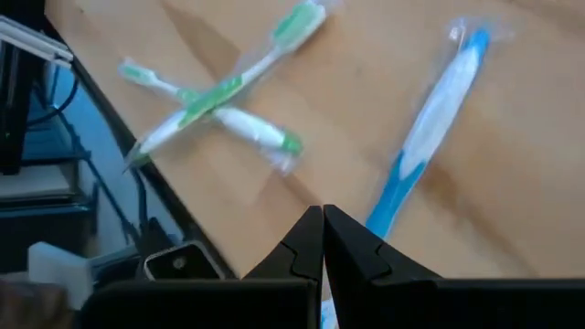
the blue toothbrush located at <430, 128> z distance from camera - 13.2 cm.
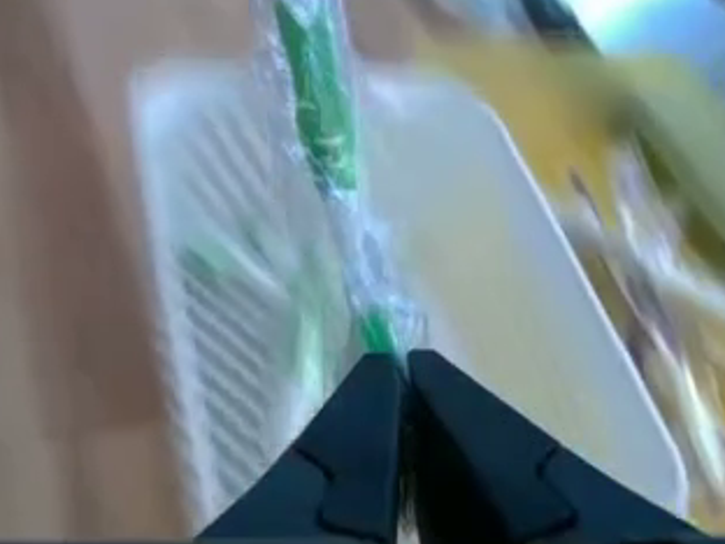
the surface at <331, 461> z distance from camera - 7.1 cm.
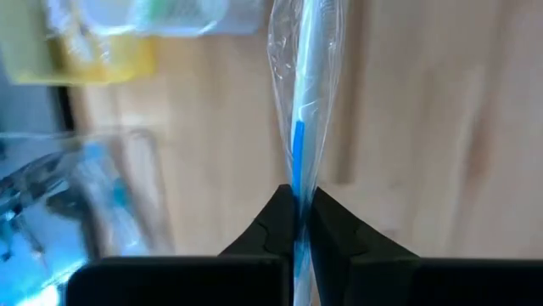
the surface at <421, 139> z distance from camera - 23.8 cm.
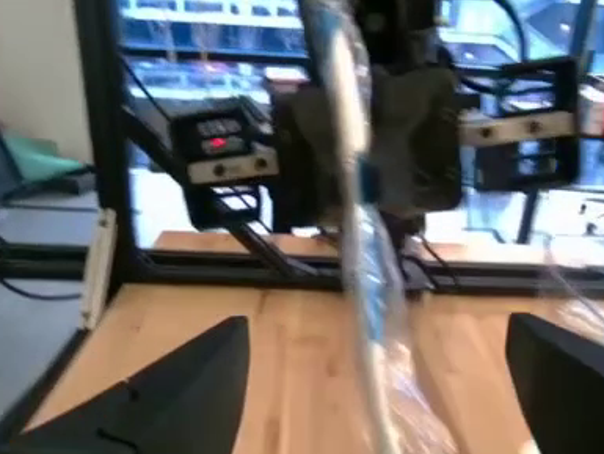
the surface at <554, 299> z distance from camera - 65.4 cm.
